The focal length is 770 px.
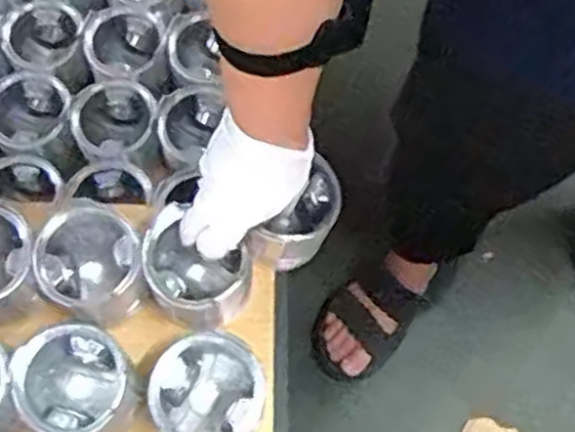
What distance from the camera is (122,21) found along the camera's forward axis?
0.815m

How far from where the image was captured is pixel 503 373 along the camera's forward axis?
1.144 meters

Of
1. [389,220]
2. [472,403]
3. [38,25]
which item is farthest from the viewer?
[472,403]

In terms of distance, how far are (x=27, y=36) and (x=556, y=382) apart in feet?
2.824

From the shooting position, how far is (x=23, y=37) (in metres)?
0.782

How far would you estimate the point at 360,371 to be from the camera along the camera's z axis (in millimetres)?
1100

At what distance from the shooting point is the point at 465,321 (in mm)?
1172

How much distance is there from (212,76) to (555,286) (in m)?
0.663

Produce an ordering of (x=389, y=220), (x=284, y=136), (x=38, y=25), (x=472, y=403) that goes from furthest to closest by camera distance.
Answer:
(x=472, y=403) → (x=389, y=220) → (x=38, y=25) → (x=284, y=136)

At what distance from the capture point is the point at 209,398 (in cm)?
62.5

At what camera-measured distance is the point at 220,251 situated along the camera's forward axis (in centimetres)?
59.6

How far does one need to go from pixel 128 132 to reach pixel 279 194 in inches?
11.16

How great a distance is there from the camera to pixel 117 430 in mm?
617

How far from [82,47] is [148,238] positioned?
274 millimetres

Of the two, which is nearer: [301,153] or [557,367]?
[301,153]

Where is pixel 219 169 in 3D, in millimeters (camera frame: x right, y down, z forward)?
(-52, -35, 581)

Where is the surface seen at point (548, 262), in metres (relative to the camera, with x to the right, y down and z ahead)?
(0.389, 0.069, 1.177)

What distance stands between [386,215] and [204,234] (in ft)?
1.562

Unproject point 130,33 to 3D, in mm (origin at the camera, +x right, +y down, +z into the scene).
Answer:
(-167, -193, 802)

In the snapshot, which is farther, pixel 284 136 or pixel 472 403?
pixel 472 403

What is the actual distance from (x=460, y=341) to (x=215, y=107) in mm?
588

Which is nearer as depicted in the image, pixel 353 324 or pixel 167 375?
pixel 167 375

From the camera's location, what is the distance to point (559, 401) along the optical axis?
1.132 metres
